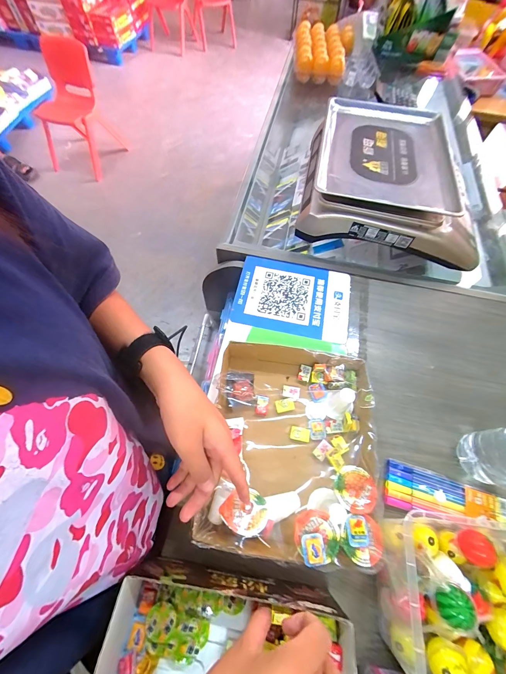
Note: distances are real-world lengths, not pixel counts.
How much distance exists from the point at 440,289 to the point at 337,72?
815 millimetres

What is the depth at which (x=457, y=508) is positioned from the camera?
1.113ft

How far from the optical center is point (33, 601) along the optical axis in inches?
6.41

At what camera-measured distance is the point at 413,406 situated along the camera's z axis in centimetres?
41.1

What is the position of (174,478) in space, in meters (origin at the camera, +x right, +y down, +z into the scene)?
(-0.082, 0.148, 0.286)

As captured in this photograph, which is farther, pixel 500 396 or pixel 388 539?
pixel 500 396

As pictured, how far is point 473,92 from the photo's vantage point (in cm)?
127.4

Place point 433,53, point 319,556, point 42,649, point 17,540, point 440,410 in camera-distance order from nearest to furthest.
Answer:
point 17,540 → point 42,649 → point 319,556 → point 440,410 → point 433,53

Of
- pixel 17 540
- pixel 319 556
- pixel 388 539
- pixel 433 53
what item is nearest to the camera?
pixel 17 540

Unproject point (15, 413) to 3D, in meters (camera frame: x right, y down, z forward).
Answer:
(-0.128, 0.041, 0.148)

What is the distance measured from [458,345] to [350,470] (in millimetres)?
304

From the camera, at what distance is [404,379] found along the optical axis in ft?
1.40

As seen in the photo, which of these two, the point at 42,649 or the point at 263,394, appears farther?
the point at 263,394

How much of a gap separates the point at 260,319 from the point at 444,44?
4.521 feet

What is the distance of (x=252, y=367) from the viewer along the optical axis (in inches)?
16.80

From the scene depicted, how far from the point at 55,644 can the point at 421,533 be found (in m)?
0.34

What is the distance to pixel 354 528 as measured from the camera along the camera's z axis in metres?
0.28

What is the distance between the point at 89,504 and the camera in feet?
0.66

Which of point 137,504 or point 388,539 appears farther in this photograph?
point 388,539

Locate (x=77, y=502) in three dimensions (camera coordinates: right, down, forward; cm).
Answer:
(-12.4, 11.7, 19.3)

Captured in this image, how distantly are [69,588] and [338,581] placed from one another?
281 millimetres

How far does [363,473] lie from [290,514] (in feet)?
0.32

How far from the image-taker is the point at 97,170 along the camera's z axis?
1956mm
